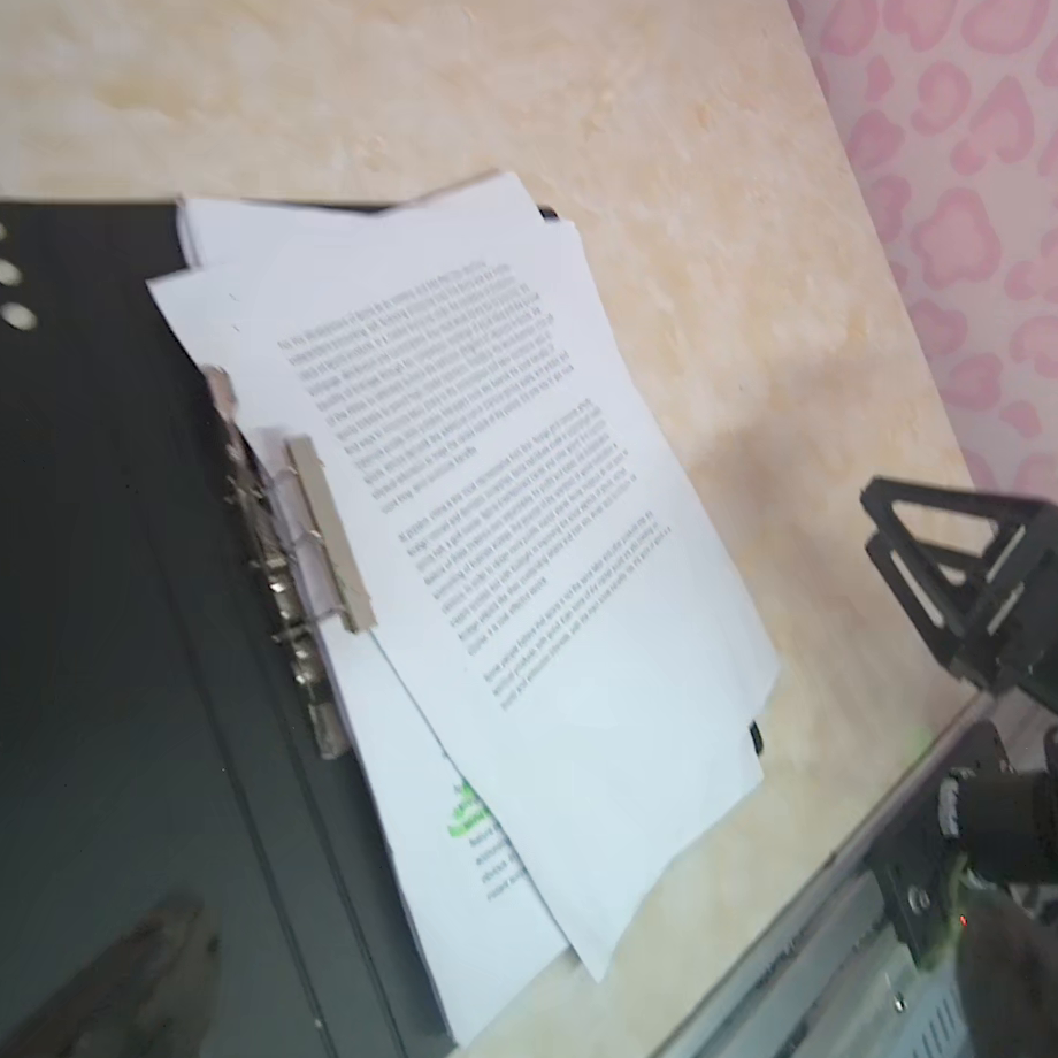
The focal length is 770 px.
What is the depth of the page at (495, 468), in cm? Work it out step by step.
Real size ≈ 30.5 cm
Edges: (349, 240), (719, 817)
Apparent size = √((719 - 349)² + (817 - 240)²) = 685 px
Depth = focal length × real size / apparent size = 770 × 30.5 / 685 = 34.3 cm
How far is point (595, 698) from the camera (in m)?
0.350
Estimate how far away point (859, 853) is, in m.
0.448
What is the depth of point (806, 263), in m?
0.626
